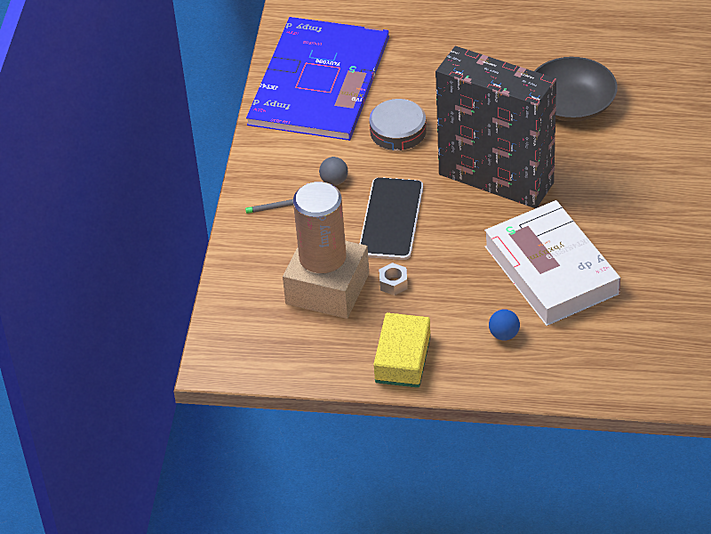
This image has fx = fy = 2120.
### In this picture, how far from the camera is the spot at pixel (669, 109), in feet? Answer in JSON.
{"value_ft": 10.5}

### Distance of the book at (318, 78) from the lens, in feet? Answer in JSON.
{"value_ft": 10.8}

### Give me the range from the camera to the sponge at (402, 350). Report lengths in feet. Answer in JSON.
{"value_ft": 9.4}

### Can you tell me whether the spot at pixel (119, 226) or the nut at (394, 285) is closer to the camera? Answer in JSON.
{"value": "nut at (394, 285)"}

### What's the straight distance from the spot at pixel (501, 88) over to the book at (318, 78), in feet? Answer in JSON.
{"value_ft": 1.4}

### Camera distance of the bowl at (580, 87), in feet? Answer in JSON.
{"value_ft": 10.7}

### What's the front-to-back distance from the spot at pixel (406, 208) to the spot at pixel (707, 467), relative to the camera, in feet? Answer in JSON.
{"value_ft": 2.4}

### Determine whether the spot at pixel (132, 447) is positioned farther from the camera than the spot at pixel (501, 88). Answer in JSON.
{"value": true}

